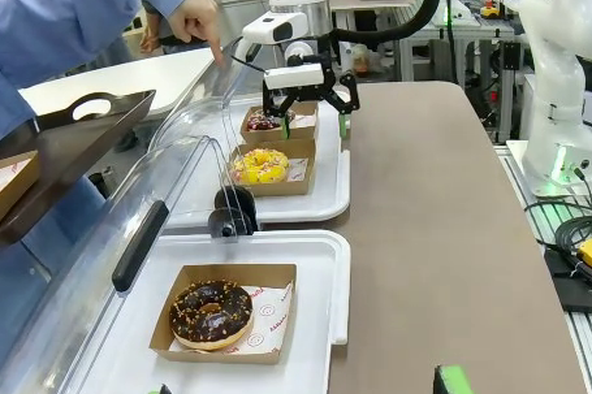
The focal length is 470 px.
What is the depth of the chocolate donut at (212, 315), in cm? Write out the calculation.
True size ≈ 9.2 cm
Opposite edges: (169, 315), (251, 315)
Apparent size = 251 - 169 = 82 px
Depth = focal length · true size / apparent size = 470 · 9.2 / 82 = 52.7 cm
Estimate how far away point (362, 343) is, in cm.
48.1
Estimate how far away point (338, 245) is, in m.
0.573
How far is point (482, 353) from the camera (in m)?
0.443
